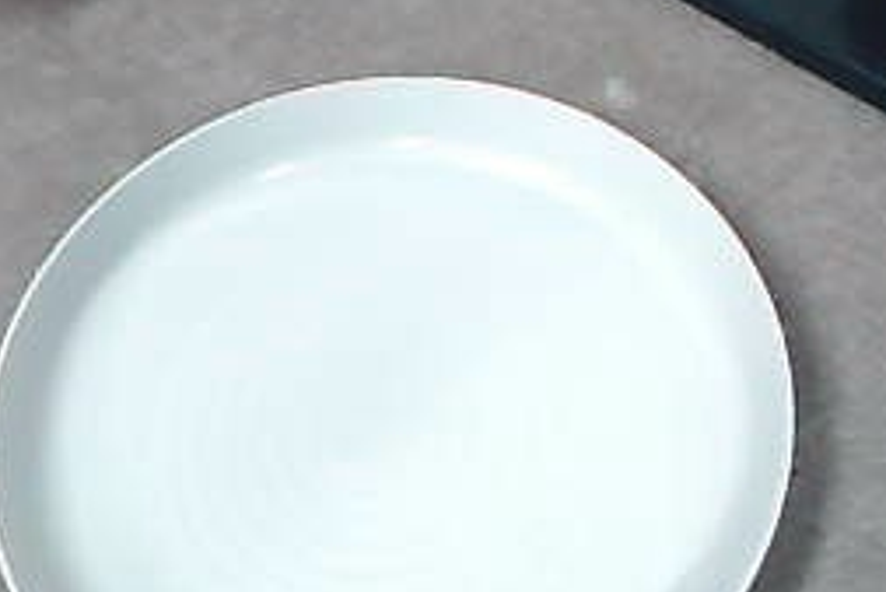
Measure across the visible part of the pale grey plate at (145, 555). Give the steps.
Real size: about 18.4 cm
Edge pixels: (6, 341), (778, 518)
Size in pixels = sqrt((778 - 6)^2 + (518 - 341)^2) = 792 px
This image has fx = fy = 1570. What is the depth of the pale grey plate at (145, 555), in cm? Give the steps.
Distance from the camera = focal length * real size / size in pixels = 1570 * 18.4 / 792 = 36.5 cm
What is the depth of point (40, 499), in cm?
37.5
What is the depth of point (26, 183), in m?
0.434
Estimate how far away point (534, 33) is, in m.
0.425
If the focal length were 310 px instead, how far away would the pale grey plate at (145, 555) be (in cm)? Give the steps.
Distance from the camera = focal length * real size / size in pixels = 310 * 18.4 / 792 = 7.2 cm
